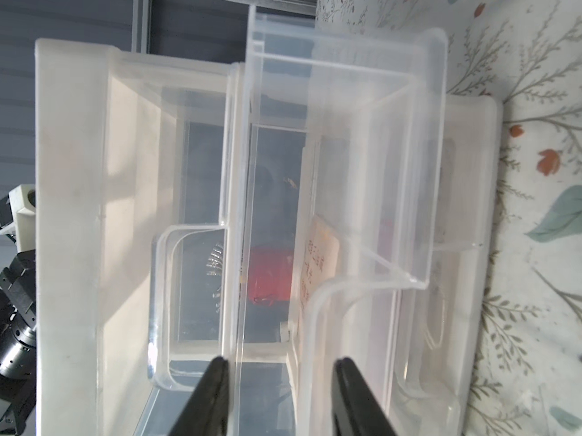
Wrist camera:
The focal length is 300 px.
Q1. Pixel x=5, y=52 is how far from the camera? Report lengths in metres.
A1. 0.566 m

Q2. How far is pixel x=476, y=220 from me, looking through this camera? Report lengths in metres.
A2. 0.171 m

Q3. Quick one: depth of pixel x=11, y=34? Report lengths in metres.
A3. 0.564 m

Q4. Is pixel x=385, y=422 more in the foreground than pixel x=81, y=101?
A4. yes

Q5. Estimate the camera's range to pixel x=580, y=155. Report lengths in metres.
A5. 0.125 m

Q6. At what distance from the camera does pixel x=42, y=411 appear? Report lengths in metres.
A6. 0.143 m

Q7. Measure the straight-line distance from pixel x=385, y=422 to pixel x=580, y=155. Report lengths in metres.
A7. 0.131 m

